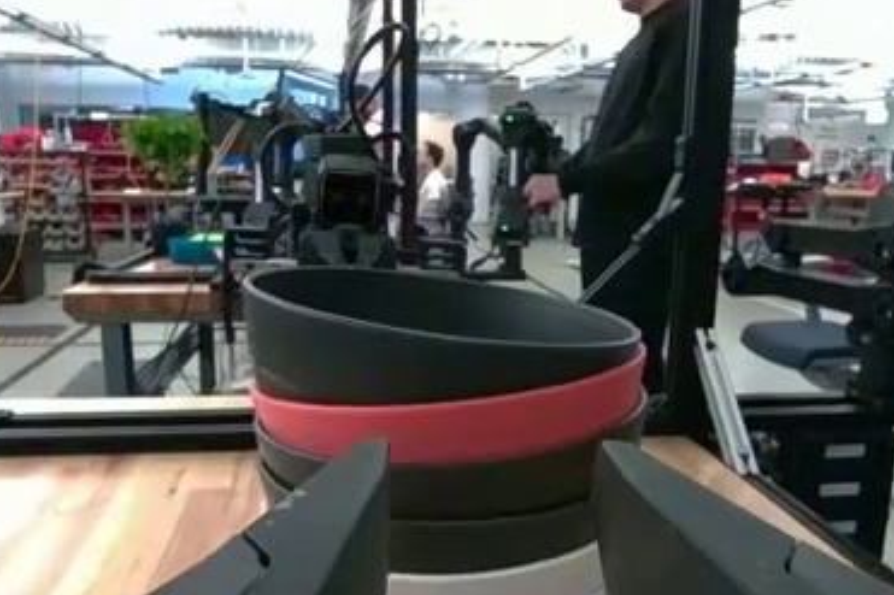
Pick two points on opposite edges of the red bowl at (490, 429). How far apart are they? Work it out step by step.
Actual size ≈ 12.2 cm
Edge pixels: (270, 434), (637, 398)
Size in pixels = √((637 − 270)² + (434 − 398)²) = 369 px
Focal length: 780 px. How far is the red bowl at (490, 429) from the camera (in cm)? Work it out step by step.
Depth = focal length × actual size ÷ size in pixels = 780 × 12.2 ÷ 369 = 25.8 cm
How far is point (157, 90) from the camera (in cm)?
554.4
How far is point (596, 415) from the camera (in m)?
0.247
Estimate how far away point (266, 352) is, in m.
0.258
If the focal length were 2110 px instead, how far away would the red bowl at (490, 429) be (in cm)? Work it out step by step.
Depth = focal length × actual size ÷ size in pixels = 2110 × 12.2 ÷ 369 = 69.8 cm
